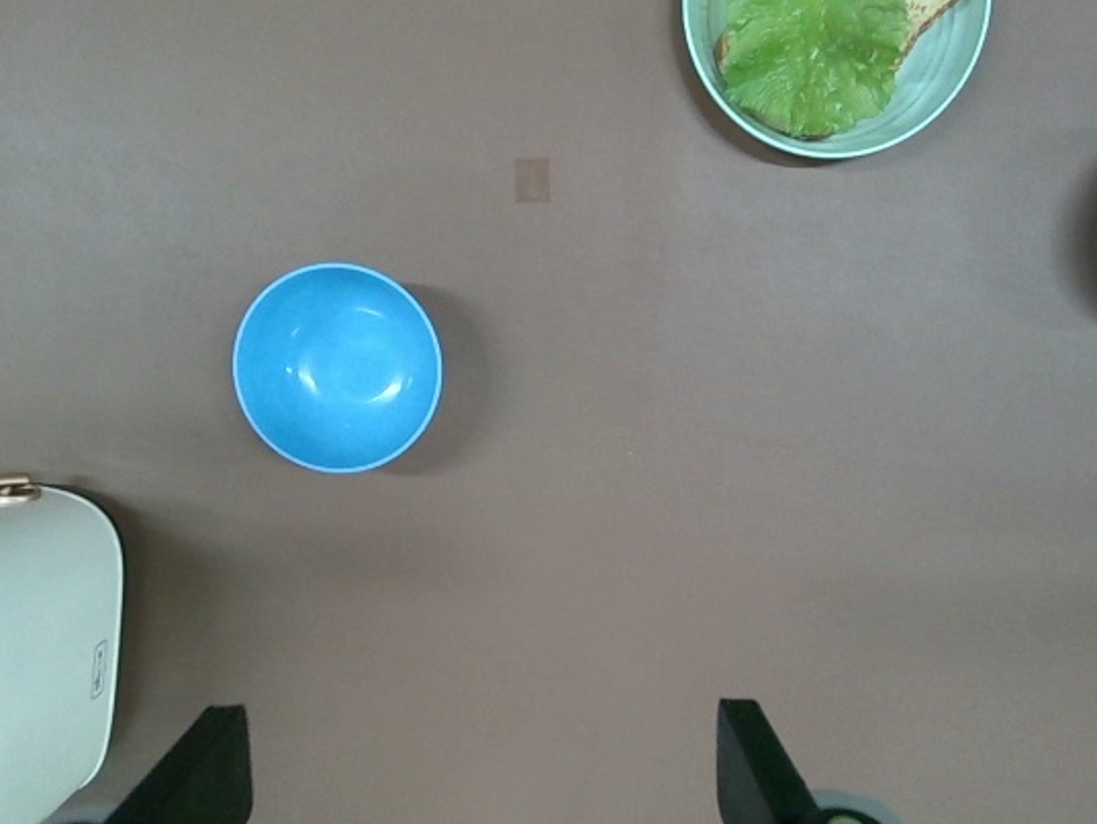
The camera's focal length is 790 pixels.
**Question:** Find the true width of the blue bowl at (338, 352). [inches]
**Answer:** Just about 5.2 inches.

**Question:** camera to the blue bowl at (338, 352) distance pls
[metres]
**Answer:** Looks like 0.551 metres.

